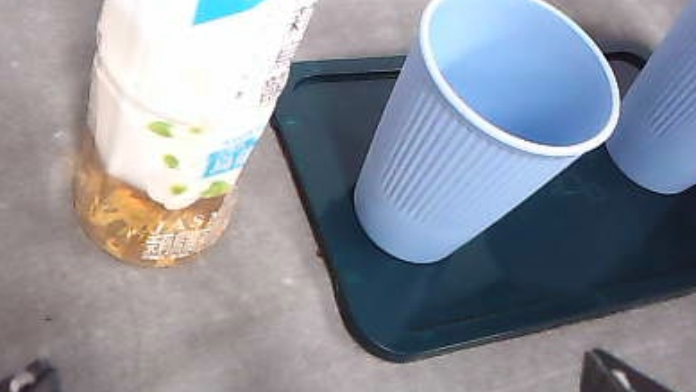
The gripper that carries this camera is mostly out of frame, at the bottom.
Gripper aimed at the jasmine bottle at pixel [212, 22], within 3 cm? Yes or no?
no
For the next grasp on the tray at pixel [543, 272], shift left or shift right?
right
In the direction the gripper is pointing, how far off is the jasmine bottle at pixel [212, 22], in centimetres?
11.7 cm
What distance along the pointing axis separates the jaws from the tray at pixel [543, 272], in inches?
9.7 in
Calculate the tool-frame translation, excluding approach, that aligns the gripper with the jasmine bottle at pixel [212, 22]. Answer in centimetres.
left by 3.1 cm, then up by 3.5 cm
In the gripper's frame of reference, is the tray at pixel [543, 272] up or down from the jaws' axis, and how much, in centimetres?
down by 10.5 cm
